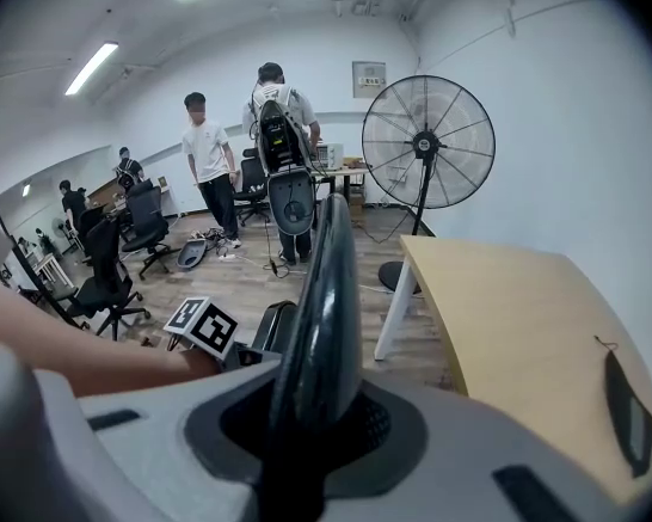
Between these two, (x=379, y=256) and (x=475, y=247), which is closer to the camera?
(x=475, y=247)

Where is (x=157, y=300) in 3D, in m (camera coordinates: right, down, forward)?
(-1.693, 0.364, 1.341)

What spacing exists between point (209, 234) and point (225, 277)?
945 mm

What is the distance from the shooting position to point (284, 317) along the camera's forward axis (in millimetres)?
375

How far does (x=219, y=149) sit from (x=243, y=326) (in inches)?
76.96

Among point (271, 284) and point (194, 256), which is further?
point (194, 256)

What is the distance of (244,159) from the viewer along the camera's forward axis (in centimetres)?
278.3

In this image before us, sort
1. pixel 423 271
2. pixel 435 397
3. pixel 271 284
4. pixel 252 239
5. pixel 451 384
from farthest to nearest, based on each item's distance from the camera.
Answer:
pixel 252 239, pixel 271 284, pixel 451 384, pixel 423 271, pixel 435 397

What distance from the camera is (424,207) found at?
3.804 ft

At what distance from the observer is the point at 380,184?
1.20 meters

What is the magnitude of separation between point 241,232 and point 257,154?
55.64 inches

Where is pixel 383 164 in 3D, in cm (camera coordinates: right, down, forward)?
(38.6, -64.0, 111.5)

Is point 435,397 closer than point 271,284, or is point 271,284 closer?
point 435,397

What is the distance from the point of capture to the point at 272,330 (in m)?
0.34

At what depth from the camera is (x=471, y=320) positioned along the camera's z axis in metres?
0.31

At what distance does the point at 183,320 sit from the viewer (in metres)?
0.19

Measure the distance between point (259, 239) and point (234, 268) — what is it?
611 mm

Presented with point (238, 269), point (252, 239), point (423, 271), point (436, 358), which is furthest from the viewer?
point (252, 239)

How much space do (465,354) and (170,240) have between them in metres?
3.62

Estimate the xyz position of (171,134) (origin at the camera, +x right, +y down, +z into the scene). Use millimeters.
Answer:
(-2799, -2484, 2326)

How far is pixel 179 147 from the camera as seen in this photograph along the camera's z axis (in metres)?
2.56

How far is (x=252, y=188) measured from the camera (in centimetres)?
256.5

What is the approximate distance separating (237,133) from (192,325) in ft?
11.52
